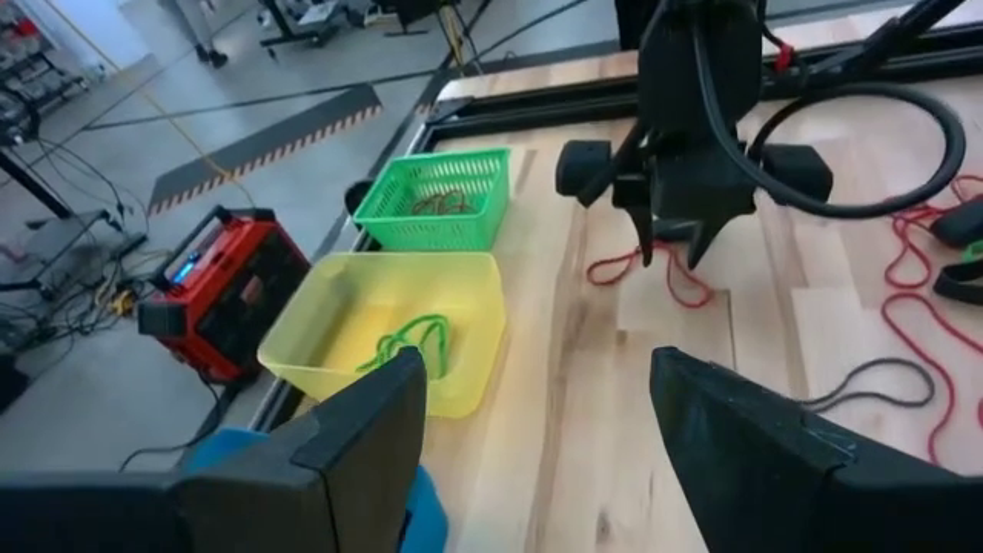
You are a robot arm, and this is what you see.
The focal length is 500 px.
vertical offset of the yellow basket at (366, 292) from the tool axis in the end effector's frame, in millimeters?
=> 125 millimeters down
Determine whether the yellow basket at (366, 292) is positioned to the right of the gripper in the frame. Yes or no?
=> no
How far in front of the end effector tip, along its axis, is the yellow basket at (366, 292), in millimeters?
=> approximately 367 millimeters
